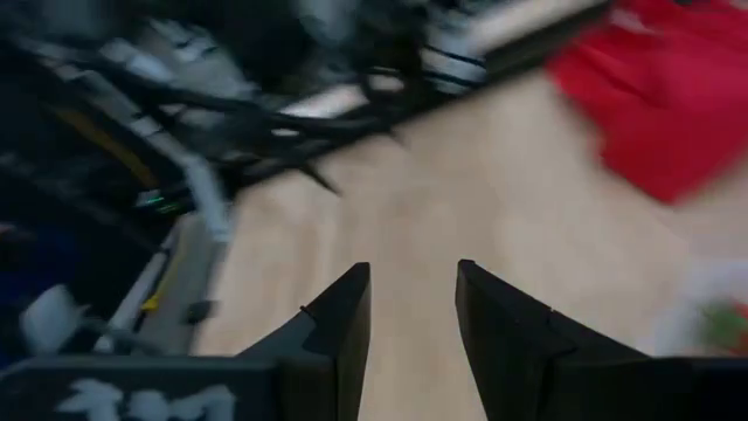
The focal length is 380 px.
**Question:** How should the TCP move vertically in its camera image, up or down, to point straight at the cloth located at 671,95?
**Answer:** up

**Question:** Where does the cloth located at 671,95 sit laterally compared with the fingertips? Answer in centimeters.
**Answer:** right: 23.0 centimeters

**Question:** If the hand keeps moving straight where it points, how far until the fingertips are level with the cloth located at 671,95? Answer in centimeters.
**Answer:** 22.4 centimeters

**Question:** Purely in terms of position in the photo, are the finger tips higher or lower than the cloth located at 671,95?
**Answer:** lower

